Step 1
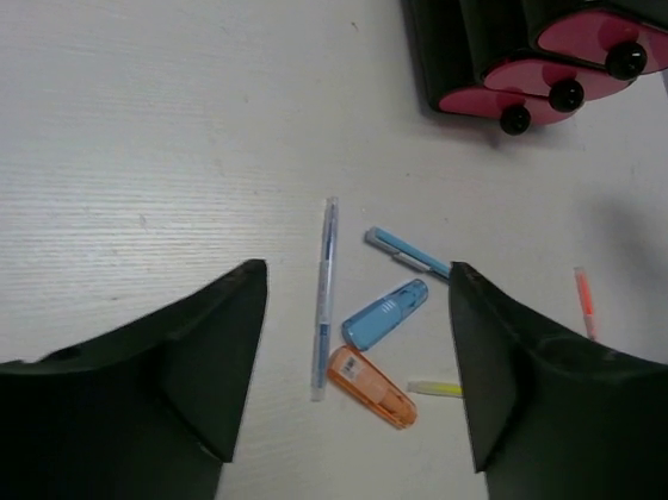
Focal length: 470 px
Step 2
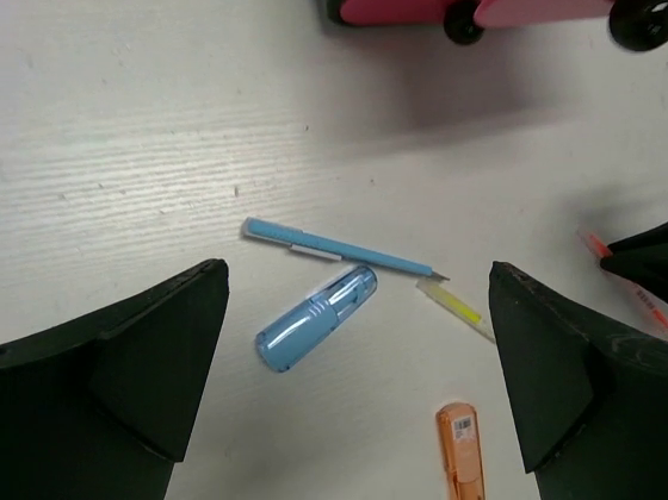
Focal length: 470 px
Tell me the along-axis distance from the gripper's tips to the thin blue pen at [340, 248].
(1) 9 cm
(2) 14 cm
(1)
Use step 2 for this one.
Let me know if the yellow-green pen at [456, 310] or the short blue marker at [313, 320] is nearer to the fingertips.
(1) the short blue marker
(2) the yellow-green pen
(1)
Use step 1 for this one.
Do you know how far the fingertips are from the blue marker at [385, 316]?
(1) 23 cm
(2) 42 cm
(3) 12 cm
(1)
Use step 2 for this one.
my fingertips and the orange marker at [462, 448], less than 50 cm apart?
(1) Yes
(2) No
(1)
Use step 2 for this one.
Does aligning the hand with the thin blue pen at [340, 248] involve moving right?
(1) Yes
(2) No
(2)
